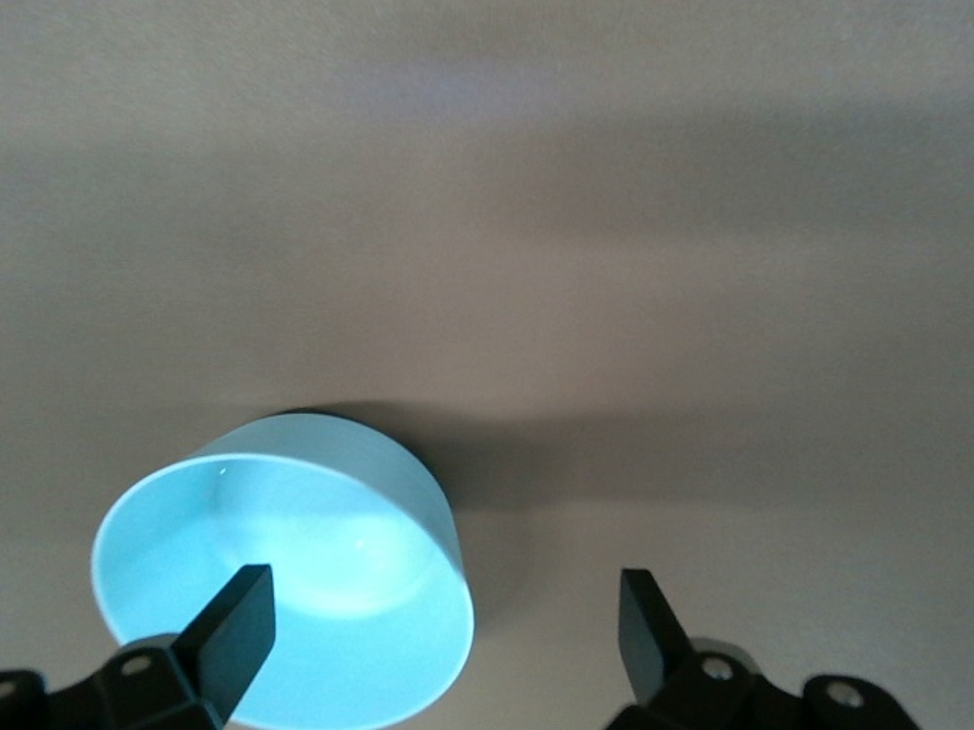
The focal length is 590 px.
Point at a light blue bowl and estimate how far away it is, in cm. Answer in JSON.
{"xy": [312, 495], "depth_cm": 21.9}
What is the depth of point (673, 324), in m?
0.184
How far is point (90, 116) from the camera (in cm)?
16.9
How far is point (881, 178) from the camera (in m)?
0.163
